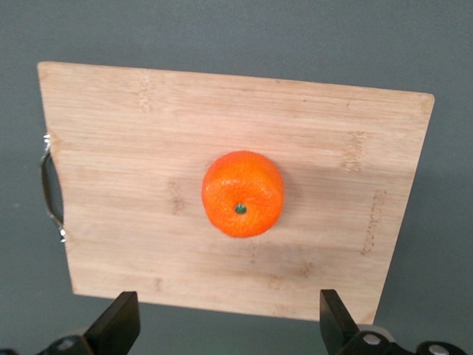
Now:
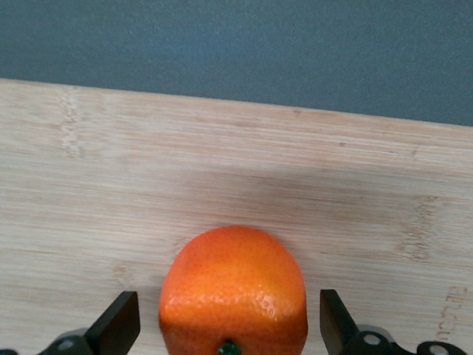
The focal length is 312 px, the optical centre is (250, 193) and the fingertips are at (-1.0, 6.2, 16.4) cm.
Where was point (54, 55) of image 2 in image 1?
[133, 50]
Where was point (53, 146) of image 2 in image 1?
[134, 105]
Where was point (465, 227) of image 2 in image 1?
[382, 151]
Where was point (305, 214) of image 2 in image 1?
[284, 144]
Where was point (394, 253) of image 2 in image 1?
[339, 168]
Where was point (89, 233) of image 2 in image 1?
[153, 160]
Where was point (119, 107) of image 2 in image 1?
[173, 81]
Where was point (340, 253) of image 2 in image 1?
[306, 169]
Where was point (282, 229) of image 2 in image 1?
[271, 154]
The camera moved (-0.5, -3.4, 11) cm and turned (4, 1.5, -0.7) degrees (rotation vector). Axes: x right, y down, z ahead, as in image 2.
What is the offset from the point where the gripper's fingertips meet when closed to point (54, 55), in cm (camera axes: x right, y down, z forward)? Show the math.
Same point in image 1: (133, 50)
Lens distortion: small
Without the rotation = (133, 50) rotated by (-4, -1.5, 0.7) degrees = (129, 73)
Disparity in x = 129 − 54 = 75 px
Pixels from centre = 129 − 250 = -121 px
Depth = (focal length × move right − pixels from centre × move ahead) / disparity = (312 × (-0.5) − (-121) × 11) / 75 = (-156 − (-1331)) / 75 = 1175 / 75 = 15.7 cm
Right of the camera = (x − centre x) × depth / focal length = (54 − 250) × 15.7 / 312 = -9.9 cm
Down from the camera = (y − centre y) × depth / focal length = (55 − 193) × 15.7 / 312 = -6.9 cm
Offset = (right, down, depth) − fingertips = (-9.9, -6.9, 15.7) − (-1.0, 6.2, 16.4) = (-8.9, -13.1, -0.7) cm
Between the fingers? no
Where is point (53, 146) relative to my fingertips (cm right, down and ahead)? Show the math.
Same point in image 1: (134, 105)
Lens distortion: small
Without the rotation = (134, 105) rotated by (-4, -1.5, 0.7) degrees = (128, 126)
Disparity in x = 128 − 53 = 75 px
Pixels from centre = 128 − 250 = -122 px
Depth = (focal length × move right − pixels from centre × move ahead) / disparity = (312 × (-0.5) − (-122) × 11) / 75 = (-156 − (-1342)) / 75 = 1186 / 75 = 15.8 cm
Right of the camera = (x − centre x) × depth / focal length = (53 − 250) × 15.8 / 312 = -10.0 cm
Down from the camera = (y − centre y) × depth / focal length = (146 − 193) × 15.8 / 312 = -2.4 cm
Offset = (right, down, depth) − fingertips = (-10.0, -2.4, 15.8) − (-1.0, 6.2, 16.4) = (-9.0, -8.6, -0.6) cm
Between the fingers? no
